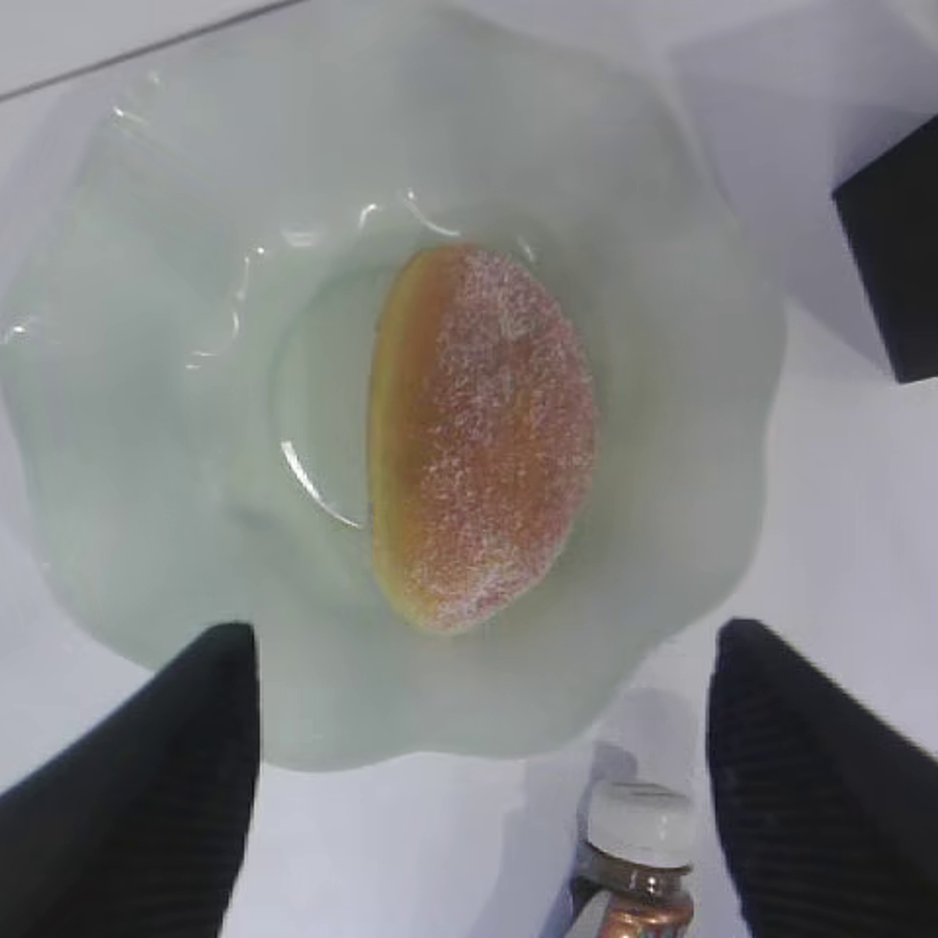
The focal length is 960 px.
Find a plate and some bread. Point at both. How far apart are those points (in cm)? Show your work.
Plate: at (96, 350), depth ≈ 28.2 cm
Bread: at (483, 432), depth ≈ 25.8 cm
Offset across the image ≈ 11.5 cm
Depth offset = 28.2 - 25.8 = 2.4 cm
Total distance = √(offset across the image² + depth offset²) = √(11.5² + 2.4²) = 11.7 cm
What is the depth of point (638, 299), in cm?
29.2
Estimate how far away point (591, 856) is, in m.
0.286
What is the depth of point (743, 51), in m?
0.331
